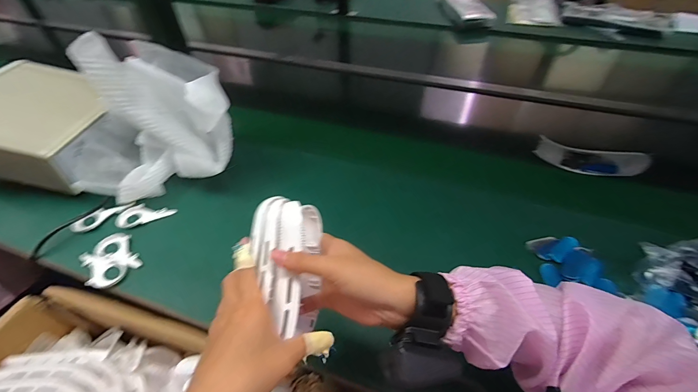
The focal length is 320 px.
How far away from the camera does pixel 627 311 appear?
0.30 meters

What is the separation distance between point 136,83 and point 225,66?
42.16 inches

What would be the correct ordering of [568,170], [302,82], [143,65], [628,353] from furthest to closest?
[302,82] → [568,170] → [143,65] → [628,353]

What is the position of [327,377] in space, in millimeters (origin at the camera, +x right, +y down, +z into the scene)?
(-28, 232, 409)

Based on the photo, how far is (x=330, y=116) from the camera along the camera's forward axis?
64.19 inches

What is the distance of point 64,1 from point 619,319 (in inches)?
98.23

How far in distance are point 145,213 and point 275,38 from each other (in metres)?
1.28

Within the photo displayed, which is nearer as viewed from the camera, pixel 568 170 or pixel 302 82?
pixel 568 170

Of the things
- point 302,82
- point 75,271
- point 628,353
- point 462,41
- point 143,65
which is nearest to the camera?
point 628,353

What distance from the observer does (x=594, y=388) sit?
0.27m

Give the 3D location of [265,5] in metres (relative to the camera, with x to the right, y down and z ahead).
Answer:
(-0.369, -0.844, 1.410)

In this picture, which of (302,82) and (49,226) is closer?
(49,226)

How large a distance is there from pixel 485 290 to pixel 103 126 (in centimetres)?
72.9

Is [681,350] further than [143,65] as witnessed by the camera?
No

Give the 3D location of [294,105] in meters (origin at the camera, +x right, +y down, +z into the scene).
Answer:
(-0.274, -0.463, 1.623)

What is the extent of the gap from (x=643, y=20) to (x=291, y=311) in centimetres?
147.2

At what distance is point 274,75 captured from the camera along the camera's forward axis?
5.015 ft

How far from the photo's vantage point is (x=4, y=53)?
165.0 cm

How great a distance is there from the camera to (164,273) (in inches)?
19.81

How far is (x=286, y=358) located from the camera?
0.27 m

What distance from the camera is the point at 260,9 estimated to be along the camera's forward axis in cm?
143.0

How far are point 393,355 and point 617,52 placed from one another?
1.27 metres

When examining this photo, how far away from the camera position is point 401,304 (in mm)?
277
